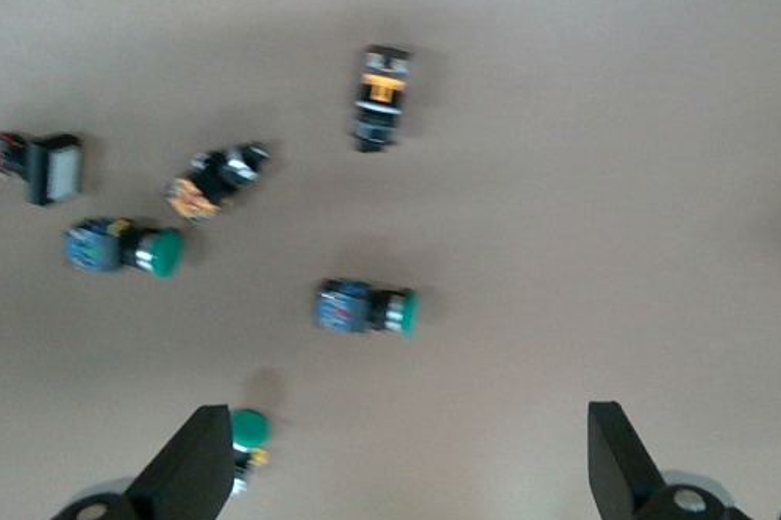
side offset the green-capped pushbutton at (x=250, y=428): Left by 16.2 cm.
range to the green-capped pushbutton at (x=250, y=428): 53.1 cm.
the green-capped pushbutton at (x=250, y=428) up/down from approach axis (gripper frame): Down by 19.0 cm.
